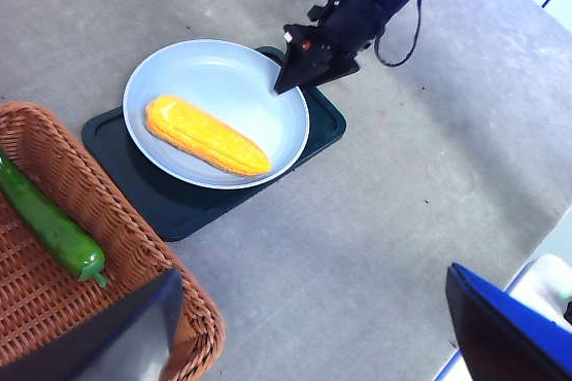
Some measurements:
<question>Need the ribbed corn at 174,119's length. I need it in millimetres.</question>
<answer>Approximately 145 mm</answer>
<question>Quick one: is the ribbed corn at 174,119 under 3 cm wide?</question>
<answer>Nope</answer>
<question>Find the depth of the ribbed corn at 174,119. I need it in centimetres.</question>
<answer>Approximately 49.4 cm</answer>
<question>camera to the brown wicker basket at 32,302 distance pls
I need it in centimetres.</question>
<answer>Approximately 38.9 cm</answer>
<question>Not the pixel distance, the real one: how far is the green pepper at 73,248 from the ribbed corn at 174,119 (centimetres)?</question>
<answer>Approximately 16.6 cm</answer>
